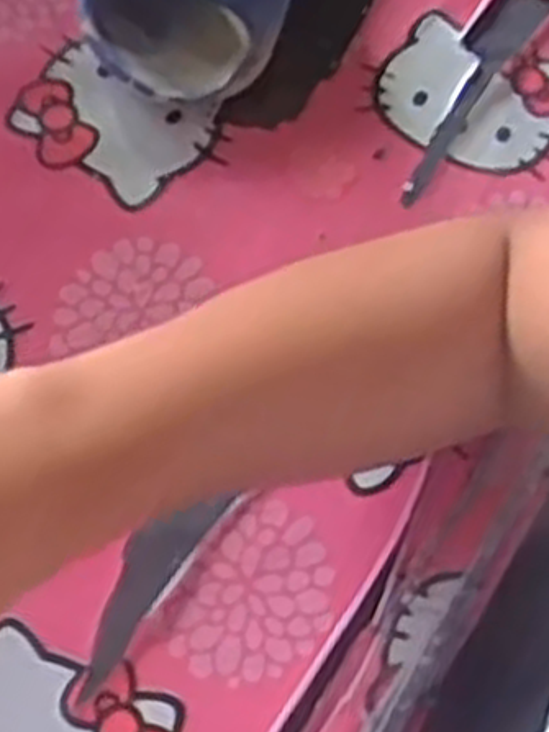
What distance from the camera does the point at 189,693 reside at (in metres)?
0.426

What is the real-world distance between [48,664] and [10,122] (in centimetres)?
22.5

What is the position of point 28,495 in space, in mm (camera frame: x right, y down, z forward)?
(-60, 31, 301)

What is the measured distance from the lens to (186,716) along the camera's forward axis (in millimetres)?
423

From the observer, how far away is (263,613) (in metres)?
0.439

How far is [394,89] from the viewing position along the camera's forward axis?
0.537m

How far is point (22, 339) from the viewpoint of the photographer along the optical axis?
477 mm

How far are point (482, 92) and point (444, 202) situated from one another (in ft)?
0.182

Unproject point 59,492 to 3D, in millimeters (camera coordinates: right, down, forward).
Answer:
(-53, 31, 309)

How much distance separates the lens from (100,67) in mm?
518

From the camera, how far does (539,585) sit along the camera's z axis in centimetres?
63.6

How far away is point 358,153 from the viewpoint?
0.524m

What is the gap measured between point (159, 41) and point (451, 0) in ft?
0.441

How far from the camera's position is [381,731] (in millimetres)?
423

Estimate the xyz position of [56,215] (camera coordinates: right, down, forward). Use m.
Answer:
(-0.088, -0.061, 0.498)

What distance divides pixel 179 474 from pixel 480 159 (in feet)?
0.811
